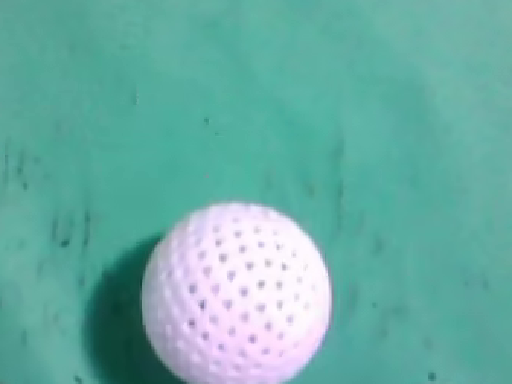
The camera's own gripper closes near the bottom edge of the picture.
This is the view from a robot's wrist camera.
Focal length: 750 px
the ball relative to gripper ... Right: 1 cm, up: 0 cm, forward: 3 cm
